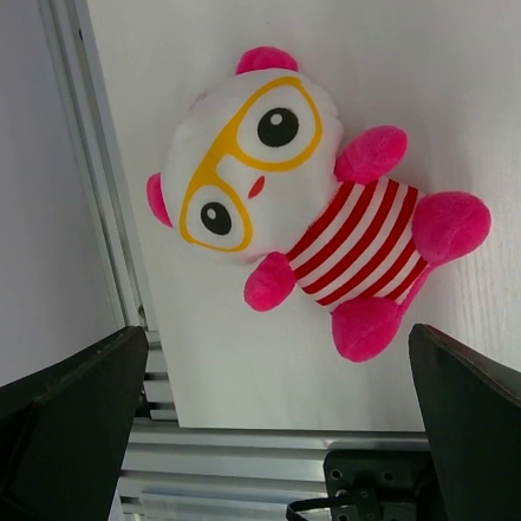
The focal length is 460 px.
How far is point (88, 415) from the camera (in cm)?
10.5
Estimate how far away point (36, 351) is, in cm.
37.0
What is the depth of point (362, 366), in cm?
34.0
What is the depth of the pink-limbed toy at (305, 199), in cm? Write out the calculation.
Actual size ≈ 17.1 cm
Endpoints: (197, 103), (415, 297)
Size in pixels = sqrt((415 - 197)^2 + (297 - 103)^2) = 292 px
Distance = focal length * actual size / size in pixels = 460 * 17.1 / 292 = 26.9 cm
